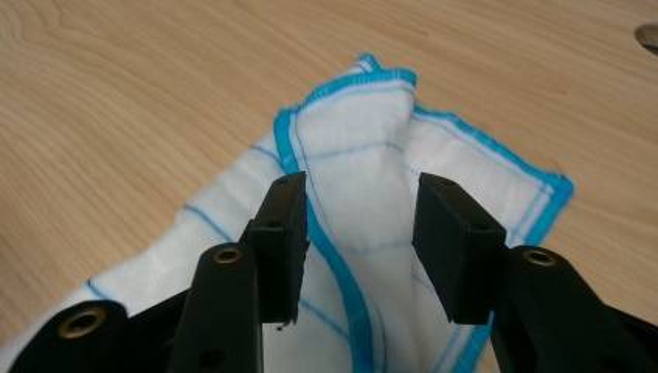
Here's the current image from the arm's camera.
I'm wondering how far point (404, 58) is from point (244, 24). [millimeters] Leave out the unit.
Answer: 120
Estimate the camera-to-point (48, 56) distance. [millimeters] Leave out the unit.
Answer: 227
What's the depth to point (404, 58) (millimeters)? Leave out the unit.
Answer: 227
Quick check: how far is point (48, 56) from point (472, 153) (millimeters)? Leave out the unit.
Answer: 278
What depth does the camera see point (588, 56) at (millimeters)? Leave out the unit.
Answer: 230
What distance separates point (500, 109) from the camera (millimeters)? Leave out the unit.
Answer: 201
